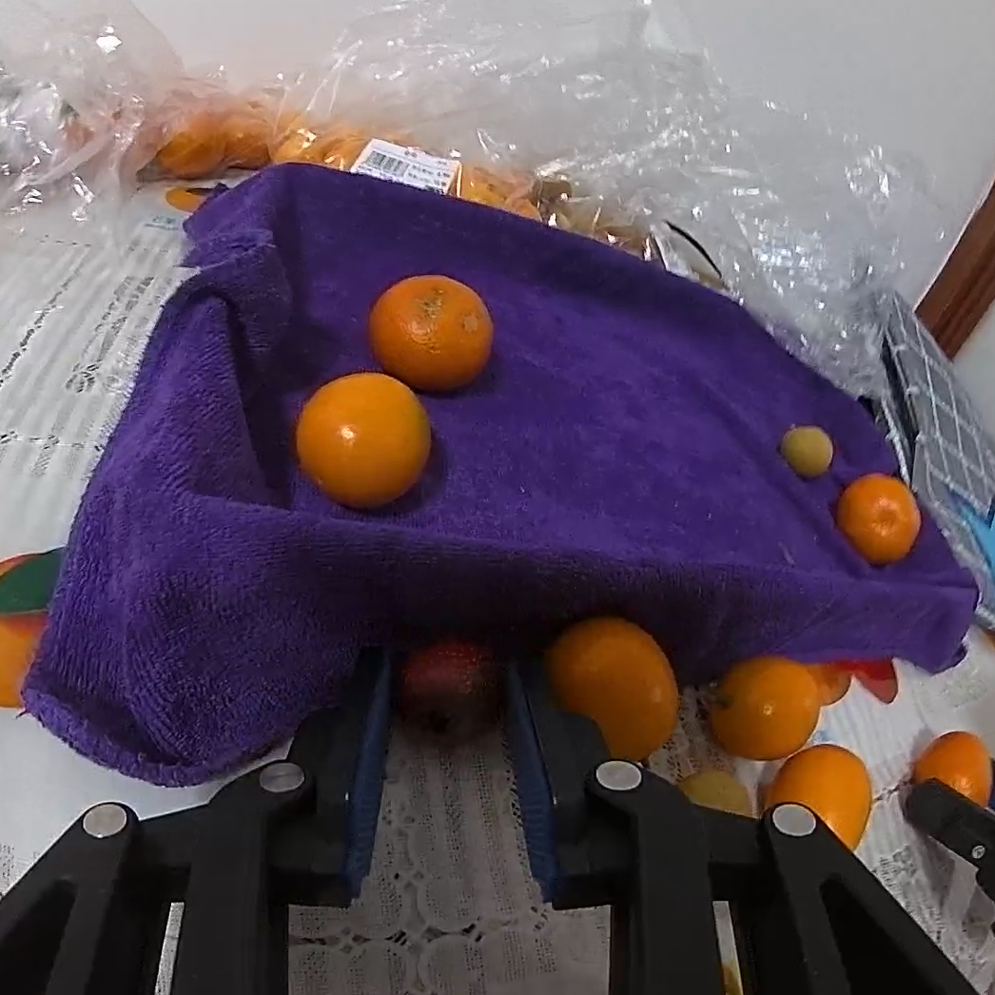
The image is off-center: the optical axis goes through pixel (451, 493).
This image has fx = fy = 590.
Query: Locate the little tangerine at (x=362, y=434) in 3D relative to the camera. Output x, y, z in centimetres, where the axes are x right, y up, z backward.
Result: [-1.9, 1.9, -13.6]
